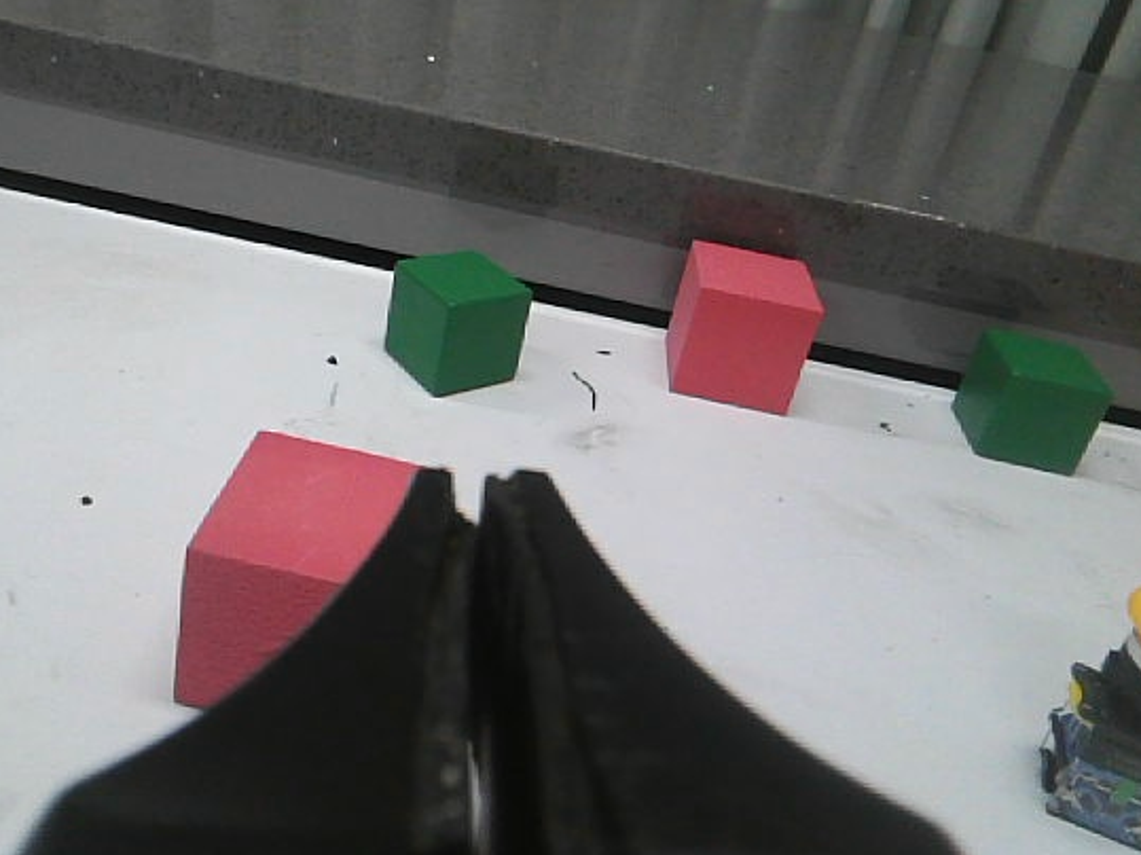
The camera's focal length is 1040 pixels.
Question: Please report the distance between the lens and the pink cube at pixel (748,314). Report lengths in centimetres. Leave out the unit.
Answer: 49.6

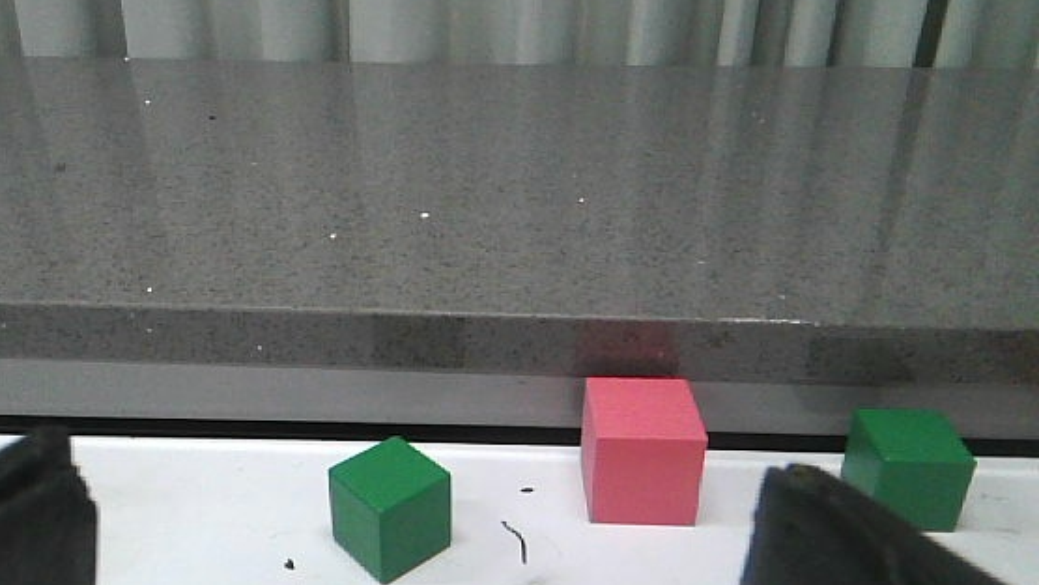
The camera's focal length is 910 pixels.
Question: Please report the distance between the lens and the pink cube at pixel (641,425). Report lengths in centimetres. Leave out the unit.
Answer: 50.2

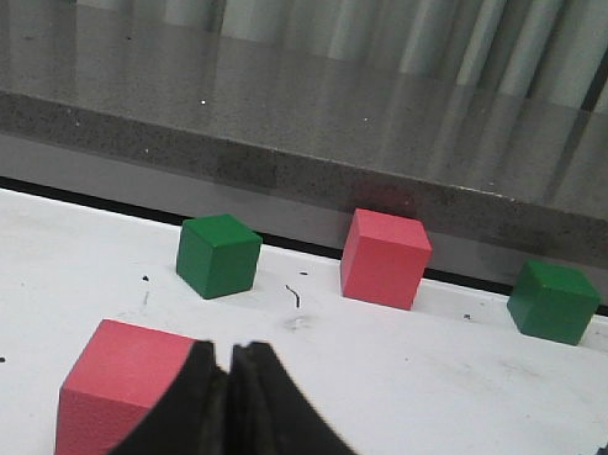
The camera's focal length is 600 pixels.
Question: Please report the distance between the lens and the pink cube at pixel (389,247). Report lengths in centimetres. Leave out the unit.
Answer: 49.3

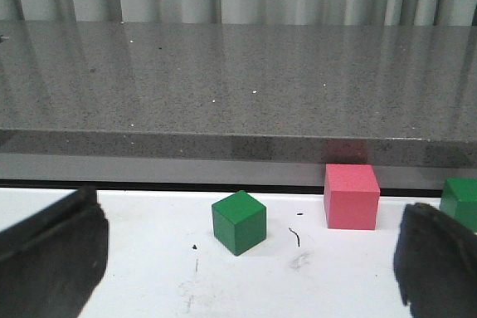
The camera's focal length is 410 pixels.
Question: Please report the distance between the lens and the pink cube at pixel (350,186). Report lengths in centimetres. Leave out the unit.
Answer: 49.9

